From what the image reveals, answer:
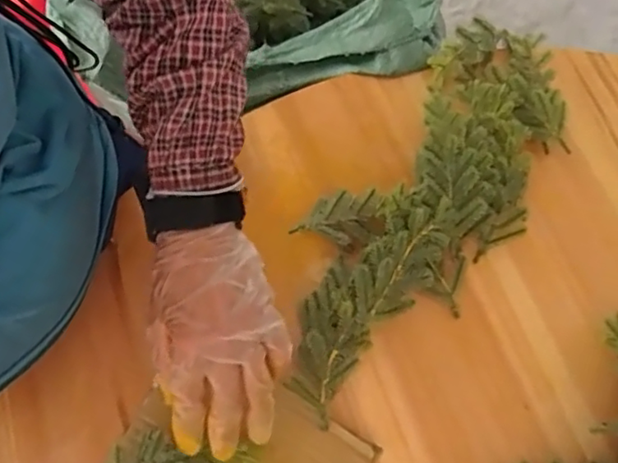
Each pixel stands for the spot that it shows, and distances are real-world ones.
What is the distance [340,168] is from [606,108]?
282mm

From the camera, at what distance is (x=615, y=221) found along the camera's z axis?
0.554 m

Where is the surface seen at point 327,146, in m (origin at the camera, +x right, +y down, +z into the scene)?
(0.017, -0.081, 0.551)

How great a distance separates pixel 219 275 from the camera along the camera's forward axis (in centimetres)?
38.5

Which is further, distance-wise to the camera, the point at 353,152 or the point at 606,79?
the point at 606,79

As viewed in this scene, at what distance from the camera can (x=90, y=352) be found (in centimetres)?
46.9

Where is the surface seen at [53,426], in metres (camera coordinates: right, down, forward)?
(-0.194, 0.147, 0.445)

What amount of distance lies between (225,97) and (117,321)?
0.698 feet

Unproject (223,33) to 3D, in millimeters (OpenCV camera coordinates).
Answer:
(-57, -132, 380)

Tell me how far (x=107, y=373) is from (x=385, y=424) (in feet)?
0.733

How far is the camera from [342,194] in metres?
0.518

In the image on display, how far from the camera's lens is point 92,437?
0.445 metres

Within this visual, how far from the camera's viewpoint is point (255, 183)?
53.6 cm

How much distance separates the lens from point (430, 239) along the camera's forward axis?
18.75 inches

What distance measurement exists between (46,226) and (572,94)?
511 millimetres

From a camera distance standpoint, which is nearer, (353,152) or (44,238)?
(44,238)

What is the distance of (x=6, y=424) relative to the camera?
0.442 m

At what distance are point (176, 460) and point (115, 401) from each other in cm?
7.3

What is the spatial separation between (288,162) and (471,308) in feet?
0.680

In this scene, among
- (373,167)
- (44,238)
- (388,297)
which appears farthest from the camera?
(373,167)

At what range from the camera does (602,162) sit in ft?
1.888

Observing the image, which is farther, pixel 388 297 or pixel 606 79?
pixel 606 79

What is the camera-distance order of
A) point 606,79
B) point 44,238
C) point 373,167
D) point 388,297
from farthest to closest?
point 606,79
point 373,167
point 388,297
point 44,238
